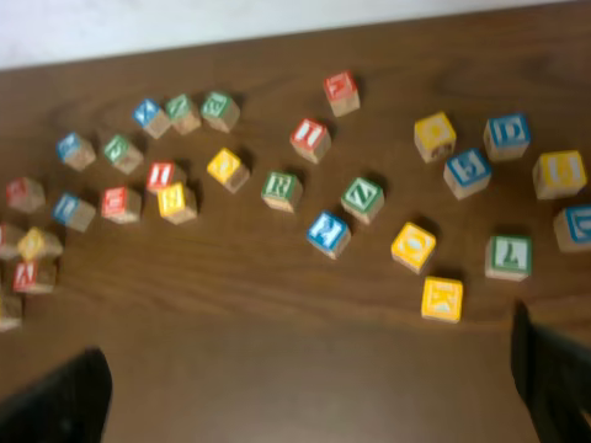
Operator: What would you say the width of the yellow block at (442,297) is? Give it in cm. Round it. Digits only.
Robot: 3
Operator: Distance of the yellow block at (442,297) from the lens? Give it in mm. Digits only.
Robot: 332
